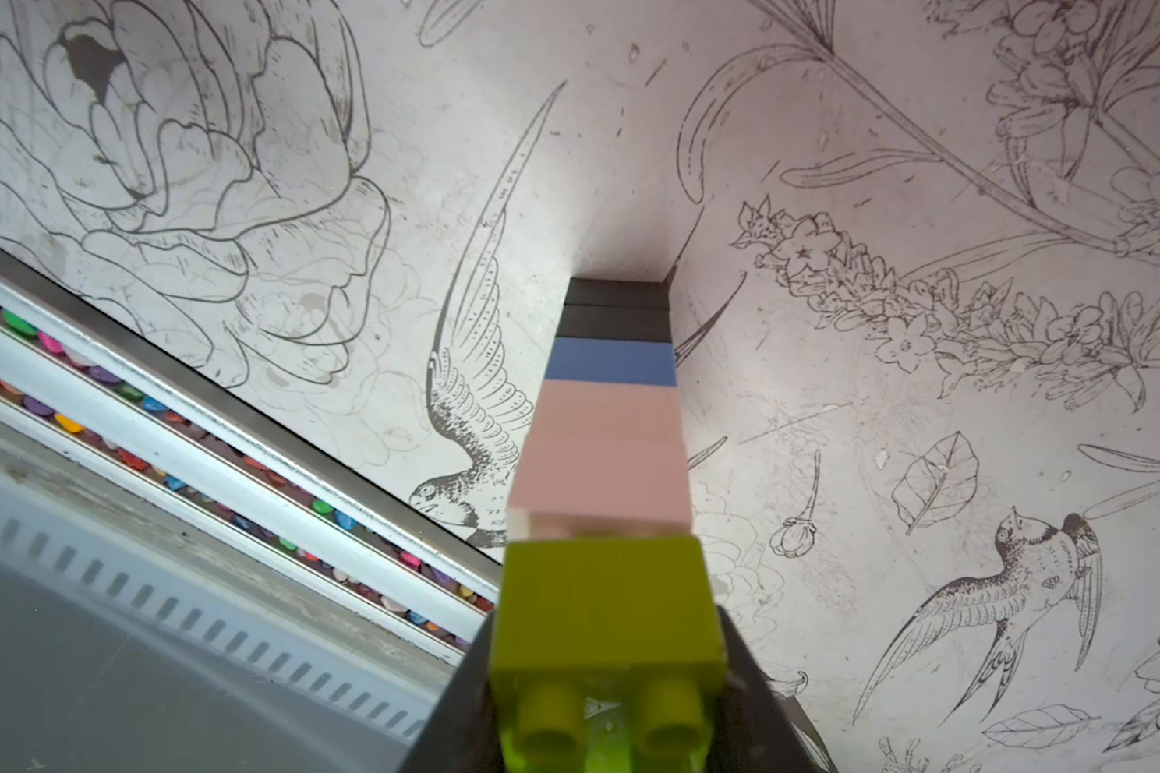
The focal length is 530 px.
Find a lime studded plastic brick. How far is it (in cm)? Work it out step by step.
Position in the image: (626, 639)
Endpoints: (489, 674), (724, 674)
Apparent span = 724 - 489 = 235 px
True span: about 2.8 cm
Distance from the camera = focal length * true span / apparent span = 530 * 2.8 / 235 = 6.3 cm
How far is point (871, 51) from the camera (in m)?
0.14
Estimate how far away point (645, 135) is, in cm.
15.2
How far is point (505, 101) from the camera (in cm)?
14.8
